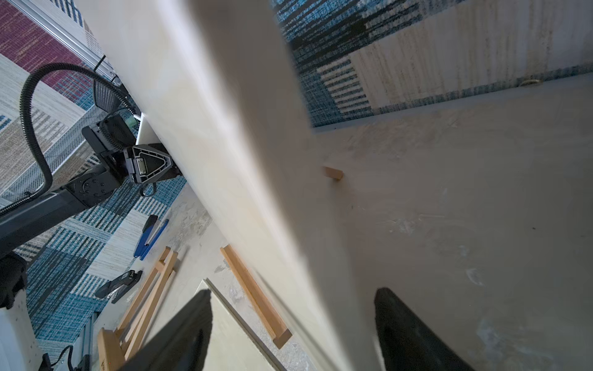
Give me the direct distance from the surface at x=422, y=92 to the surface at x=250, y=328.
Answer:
Roughly 43.8 centimetres.
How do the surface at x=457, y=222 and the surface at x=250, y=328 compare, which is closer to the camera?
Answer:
The surface at x=457, y=222.
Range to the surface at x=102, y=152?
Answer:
Roughly 41.2 centimetres.
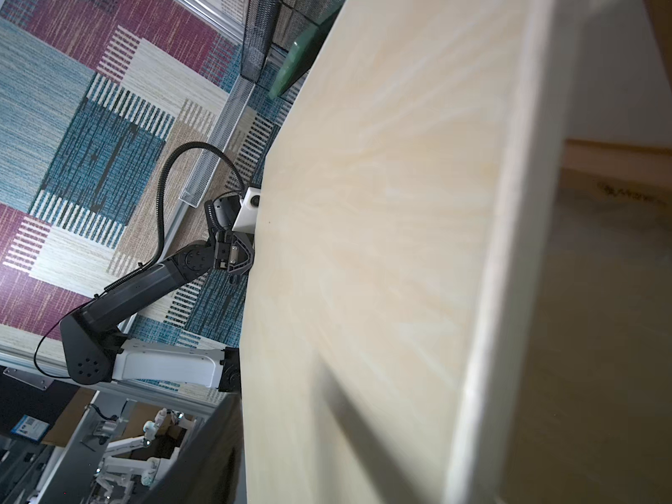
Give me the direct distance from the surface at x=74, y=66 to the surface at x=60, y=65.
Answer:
Roughly 2.9 centimetres.
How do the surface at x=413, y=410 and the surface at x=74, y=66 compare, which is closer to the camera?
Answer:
The surface at x=413, y=410.
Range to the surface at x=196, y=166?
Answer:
Roughly 79.9 centimetres.
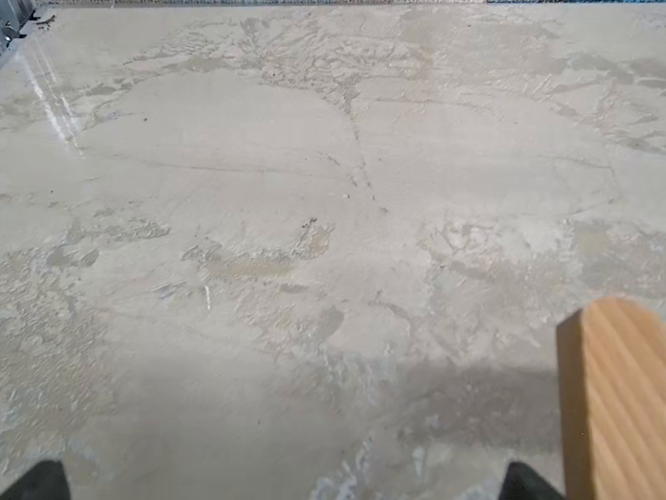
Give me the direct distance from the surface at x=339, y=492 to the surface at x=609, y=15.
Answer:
Roughly 38.9 centimetres.
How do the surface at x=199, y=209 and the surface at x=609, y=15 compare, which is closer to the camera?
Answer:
The surface at x=199, y=209.
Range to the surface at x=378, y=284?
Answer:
Roughly 20.7 centimetres.
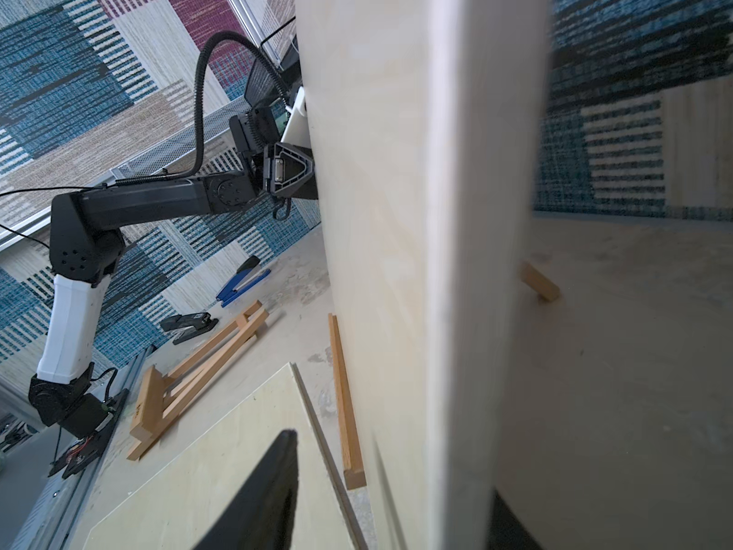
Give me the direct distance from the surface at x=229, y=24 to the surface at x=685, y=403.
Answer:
Roughly 112.5 centimetres.
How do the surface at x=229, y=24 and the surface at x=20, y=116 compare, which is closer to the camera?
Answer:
The surface at x=20, y=116.
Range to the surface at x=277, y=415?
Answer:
Roughly 37.0 centimetres.
